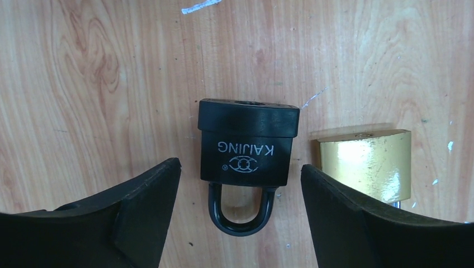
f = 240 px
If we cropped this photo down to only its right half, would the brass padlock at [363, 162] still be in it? yes
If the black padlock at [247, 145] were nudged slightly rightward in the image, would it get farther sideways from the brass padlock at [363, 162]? no
